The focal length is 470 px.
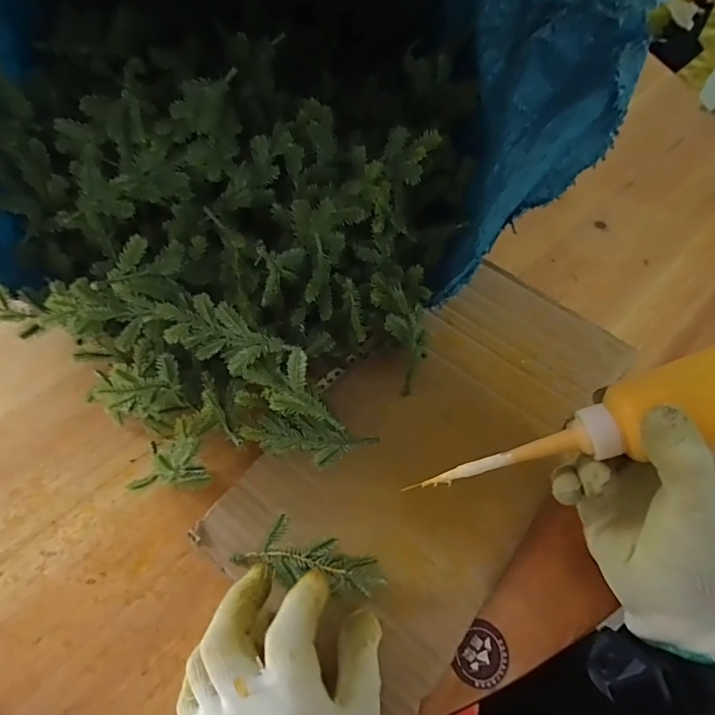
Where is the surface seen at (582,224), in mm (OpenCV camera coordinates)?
(229, -135, 478)

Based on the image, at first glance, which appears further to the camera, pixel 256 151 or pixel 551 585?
pixel 256 151

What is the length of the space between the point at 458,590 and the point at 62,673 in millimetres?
231

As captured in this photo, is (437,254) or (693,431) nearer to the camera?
(693,431)

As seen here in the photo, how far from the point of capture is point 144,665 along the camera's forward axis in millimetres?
268

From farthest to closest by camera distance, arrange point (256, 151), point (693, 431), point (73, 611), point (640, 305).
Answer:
point (640, 305), point (256, 151), point (73, 611), point (693, 431)

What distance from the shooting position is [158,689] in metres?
0.263

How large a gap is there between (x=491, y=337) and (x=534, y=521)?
0.147 metres

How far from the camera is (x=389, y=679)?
261 mm

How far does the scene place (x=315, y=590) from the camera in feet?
0.794

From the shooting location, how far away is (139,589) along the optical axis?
0.948 feet

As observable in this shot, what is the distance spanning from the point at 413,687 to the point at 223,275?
0.283 m

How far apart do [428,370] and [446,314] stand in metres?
0.062

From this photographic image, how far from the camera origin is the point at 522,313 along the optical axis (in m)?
0.400

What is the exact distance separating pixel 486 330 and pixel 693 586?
217 millimetres

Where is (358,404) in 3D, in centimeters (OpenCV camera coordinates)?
(0.0, 3.5, 35.5)

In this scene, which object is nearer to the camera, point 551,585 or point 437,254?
point 551,585

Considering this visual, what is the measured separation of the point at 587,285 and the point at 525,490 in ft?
0.681

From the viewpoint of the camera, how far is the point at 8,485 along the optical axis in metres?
0.319

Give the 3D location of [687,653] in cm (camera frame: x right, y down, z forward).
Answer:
(16.7, 15.0, 23.9)

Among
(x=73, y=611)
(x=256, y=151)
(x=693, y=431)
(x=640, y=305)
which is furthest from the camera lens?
(x=640, y=305)

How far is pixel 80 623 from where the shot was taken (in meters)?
0.277

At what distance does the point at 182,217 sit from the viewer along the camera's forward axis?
1.134 ft
